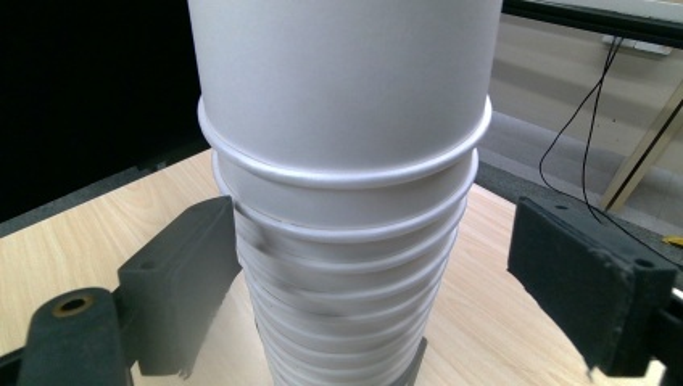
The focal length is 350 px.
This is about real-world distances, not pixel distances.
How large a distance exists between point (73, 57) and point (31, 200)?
43.4 centimetres

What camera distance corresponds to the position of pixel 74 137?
0.942 m

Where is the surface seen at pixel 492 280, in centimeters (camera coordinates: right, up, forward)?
(15.9, -9.3, 36.6)

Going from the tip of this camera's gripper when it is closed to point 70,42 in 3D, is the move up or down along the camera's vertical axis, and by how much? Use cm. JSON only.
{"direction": "up", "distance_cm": 36.3}

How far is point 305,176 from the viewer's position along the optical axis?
7.3cm

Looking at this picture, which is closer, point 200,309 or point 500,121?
point 200,309

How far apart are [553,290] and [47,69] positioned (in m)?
1.101

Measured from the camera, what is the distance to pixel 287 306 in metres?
0.108

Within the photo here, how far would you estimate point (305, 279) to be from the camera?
3.66 inches

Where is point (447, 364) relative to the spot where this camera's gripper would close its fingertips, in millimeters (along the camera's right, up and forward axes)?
(84, -143, 191)

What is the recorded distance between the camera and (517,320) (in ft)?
1.091

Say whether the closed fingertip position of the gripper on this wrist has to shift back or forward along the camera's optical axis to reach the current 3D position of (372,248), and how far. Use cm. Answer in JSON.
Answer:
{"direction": "back", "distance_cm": 2.7}

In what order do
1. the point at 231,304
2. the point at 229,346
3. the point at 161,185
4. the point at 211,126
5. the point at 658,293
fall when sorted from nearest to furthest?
1. the point at 658,293
2. the point at 211,126
3. the point at 229,346
4. the point at 231,304
5. the point at 161,185

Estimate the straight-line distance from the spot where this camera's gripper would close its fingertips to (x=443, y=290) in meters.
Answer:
0.281

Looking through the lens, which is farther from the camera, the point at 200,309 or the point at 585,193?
the point at 585,193

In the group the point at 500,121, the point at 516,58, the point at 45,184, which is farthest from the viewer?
the point at 500,121

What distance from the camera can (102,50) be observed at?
0.871 metres

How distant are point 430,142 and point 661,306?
0.168 ft

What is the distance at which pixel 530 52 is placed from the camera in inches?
48.27

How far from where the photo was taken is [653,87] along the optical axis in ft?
3.471

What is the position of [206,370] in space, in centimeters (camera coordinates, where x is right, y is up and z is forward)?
(-11.7, -15.6, 30.3)

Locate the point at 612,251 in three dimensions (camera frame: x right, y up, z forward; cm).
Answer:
(5.4, -1.2, 6.8)

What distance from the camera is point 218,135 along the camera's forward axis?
0.279ft

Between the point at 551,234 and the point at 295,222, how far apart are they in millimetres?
60

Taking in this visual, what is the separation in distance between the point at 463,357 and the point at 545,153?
1325mm
